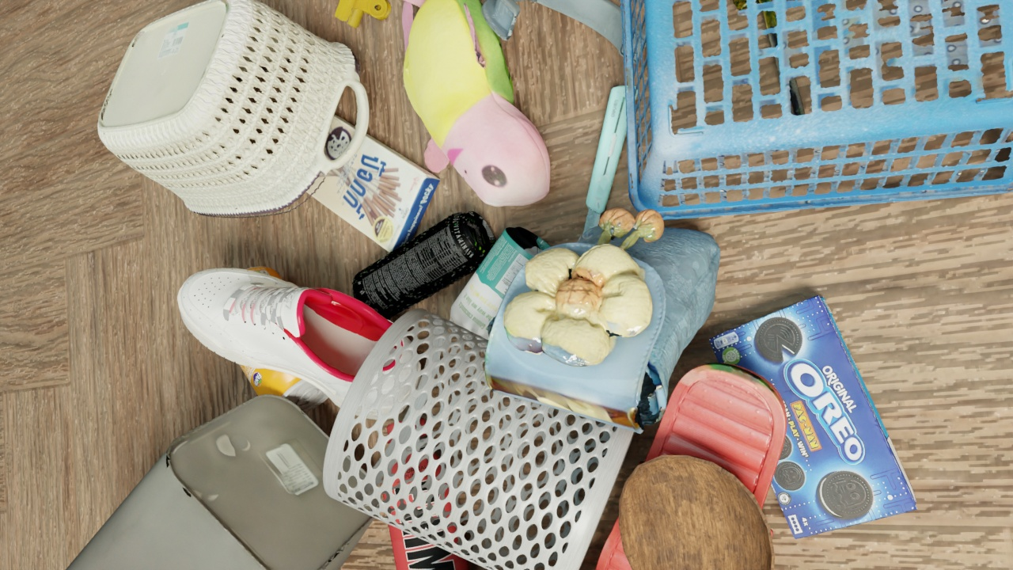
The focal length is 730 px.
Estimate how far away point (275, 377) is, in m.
0.68
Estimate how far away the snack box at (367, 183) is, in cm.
70.5
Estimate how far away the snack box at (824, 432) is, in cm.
50.2
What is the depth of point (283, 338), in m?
0.58
